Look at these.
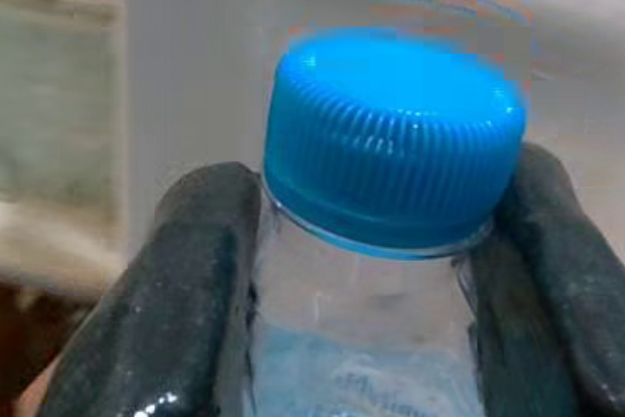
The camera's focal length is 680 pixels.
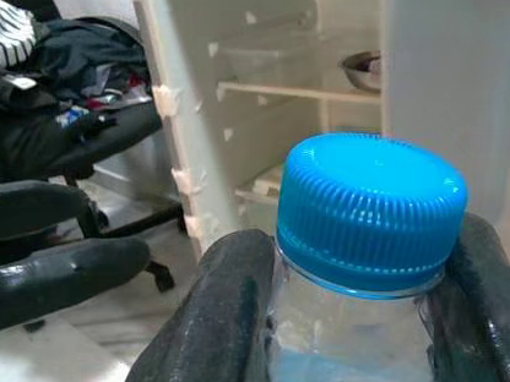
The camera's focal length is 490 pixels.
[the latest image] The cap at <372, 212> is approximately 28 mm in width.
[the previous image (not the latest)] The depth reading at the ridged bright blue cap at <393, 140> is 68 mm.
